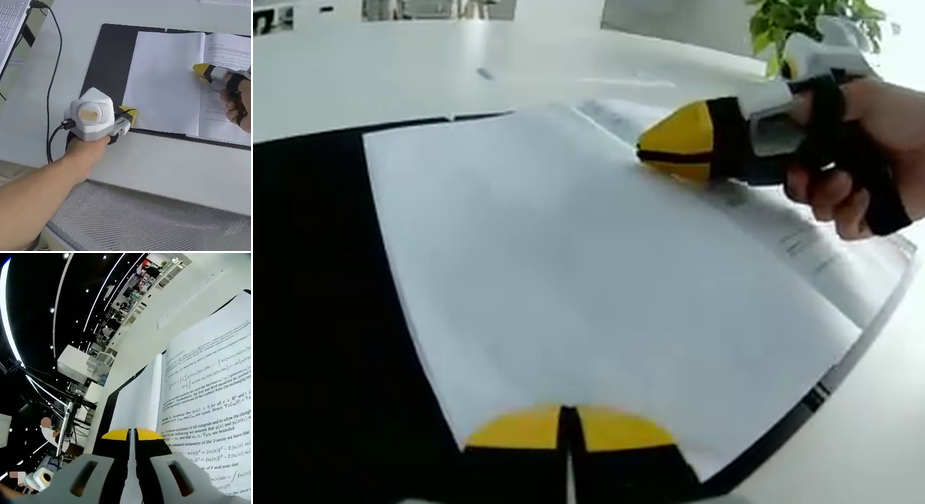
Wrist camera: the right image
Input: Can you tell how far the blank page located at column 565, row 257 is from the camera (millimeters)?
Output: Approximately 188 millimeters.
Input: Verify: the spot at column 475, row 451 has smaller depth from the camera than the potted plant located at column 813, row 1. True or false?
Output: True.
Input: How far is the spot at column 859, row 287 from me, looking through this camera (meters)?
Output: Approximately 0.202 meters.
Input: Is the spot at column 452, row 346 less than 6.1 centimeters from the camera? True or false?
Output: False.
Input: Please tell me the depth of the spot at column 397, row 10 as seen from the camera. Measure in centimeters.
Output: Approximately 324.4 centimeters.
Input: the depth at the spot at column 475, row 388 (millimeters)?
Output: Approximately 126 millimeters.
